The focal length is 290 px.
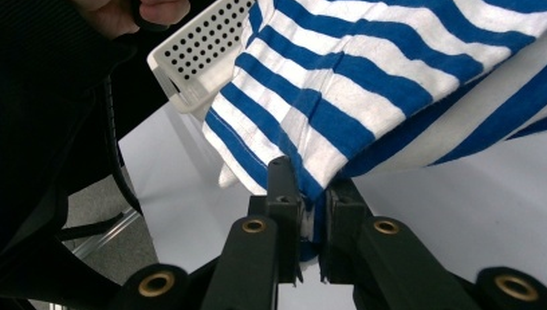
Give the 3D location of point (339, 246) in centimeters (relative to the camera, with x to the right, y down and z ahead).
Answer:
(1.8, 2.4, 7.8)

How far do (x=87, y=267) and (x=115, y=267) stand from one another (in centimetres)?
89.0

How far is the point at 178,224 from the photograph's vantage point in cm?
33.0

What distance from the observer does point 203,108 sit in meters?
0.310

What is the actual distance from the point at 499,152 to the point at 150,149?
404mm

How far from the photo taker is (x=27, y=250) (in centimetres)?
32.6

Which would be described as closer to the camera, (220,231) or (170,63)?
(220,231)

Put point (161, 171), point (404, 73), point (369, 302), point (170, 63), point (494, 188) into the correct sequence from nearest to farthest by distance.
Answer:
point (369, 302), point (404, 73), point (494, 188), point (161, 171), point (170, 63)

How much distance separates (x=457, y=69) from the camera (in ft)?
0.264

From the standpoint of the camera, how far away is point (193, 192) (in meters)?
0.345

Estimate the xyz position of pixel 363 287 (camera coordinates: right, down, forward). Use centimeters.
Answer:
(2.1, 3.1, 6.8)

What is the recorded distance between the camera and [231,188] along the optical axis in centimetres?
32.5

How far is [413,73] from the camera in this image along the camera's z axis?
8.5cm

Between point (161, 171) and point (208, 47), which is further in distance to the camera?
point (208, 47)

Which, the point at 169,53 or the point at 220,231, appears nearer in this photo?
the point at 220,231

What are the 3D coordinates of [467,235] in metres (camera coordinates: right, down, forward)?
(0.143, 0.059, 0.213)

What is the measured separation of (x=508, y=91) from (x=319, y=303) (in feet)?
0.659

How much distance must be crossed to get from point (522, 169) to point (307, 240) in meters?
0.222

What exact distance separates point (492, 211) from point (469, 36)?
185mm

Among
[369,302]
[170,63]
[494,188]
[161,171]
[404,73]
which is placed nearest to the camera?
[369,302]

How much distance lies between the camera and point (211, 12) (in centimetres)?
41.8

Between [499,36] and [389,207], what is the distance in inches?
7.38

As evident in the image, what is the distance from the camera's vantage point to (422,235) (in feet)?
0.738
